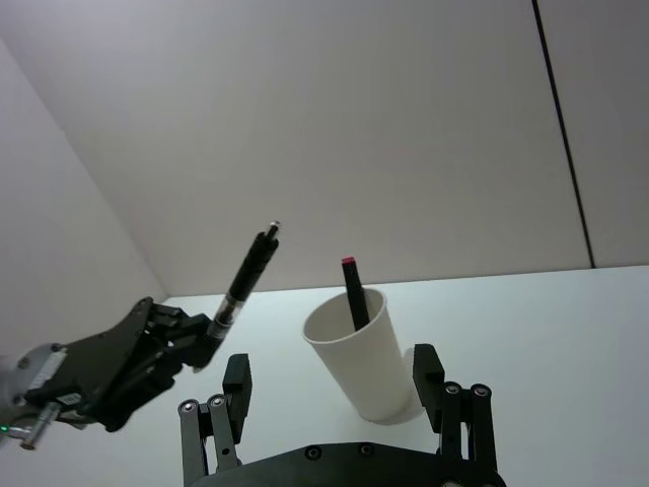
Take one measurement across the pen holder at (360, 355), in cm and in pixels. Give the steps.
Physical span: about 14.3 cm
Edges: (334, 296), (399, 422)
Span in pixels = sqrt((399 - 334)^2 + (422 - 296)^2) = 142 px
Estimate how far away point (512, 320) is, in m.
0.459
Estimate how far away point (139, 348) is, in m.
0.271
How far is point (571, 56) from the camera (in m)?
0.382
